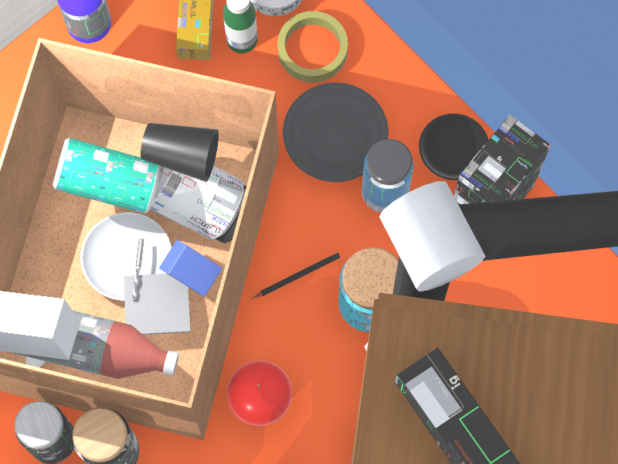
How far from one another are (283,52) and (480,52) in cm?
90.9

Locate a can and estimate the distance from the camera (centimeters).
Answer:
(106, 175), 196.9 centimeters

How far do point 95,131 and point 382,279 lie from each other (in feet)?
1.523

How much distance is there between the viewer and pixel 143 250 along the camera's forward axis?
2130 mm

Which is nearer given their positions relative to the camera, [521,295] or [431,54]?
[521,295]

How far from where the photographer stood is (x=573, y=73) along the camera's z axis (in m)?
3.012

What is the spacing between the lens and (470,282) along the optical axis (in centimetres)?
212.4

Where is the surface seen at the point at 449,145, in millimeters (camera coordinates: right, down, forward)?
(188, -116, 2175)

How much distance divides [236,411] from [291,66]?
0.482 metres

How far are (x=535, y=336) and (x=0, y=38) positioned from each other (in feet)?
4.002

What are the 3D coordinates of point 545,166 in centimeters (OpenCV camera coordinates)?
(43.3, -11.9, 295.9)

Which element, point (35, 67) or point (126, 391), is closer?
point (126, 391)

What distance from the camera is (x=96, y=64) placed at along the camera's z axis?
2015 mm

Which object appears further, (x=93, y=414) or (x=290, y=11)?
(x=290, y=11)

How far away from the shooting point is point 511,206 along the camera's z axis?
149.8 centimetres

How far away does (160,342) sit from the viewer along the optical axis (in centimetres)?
209.8

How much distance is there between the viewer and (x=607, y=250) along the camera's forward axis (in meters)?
2.136

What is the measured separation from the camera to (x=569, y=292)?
212.0 centimetres
